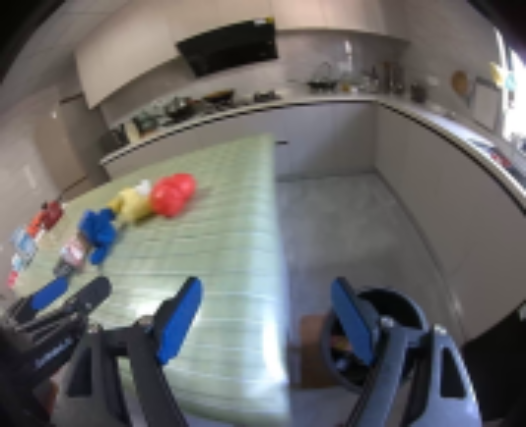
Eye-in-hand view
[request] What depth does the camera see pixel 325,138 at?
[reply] 5.2 ft.
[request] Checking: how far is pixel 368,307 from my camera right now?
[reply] 0.3 ft.
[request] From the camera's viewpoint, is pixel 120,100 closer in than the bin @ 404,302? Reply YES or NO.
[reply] NO.
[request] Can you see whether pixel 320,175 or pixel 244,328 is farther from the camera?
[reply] Pixel 320,175.
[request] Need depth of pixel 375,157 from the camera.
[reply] 5.4 ft.
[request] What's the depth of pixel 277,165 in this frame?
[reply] 5.9 ft.
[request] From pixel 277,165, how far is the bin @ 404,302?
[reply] 5.4 ft.
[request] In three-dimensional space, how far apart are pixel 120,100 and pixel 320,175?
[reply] 8.4 ft.
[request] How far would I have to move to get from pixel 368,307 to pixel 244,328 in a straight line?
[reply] 0.5 ft.
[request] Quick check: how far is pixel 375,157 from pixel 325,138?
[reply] 1.8 ft.
